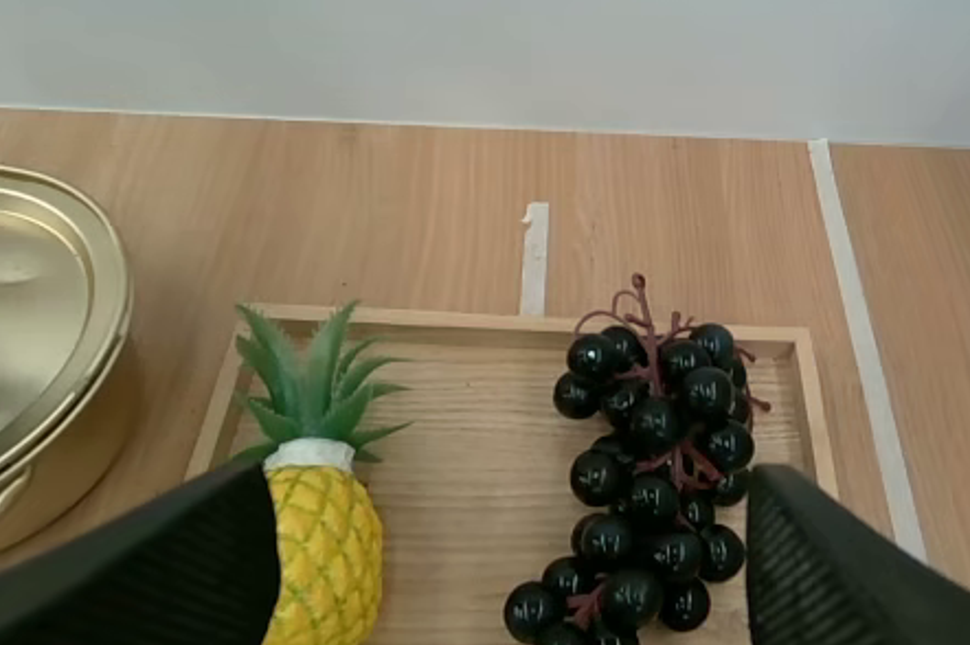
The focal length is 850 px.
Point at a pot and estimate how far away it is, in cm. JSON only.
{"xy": [18, 391], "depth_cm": 29.9}
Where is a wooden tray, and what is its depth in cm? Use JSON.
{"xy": [472, 496], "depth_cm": 35.2}
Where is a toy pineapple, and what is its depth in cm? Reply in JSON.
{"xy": [321, 391], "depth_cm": 32.4}
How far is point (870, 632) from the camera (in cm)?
7.4
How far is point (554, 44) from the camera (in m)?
0.454
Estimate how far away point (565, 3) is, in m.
0.434
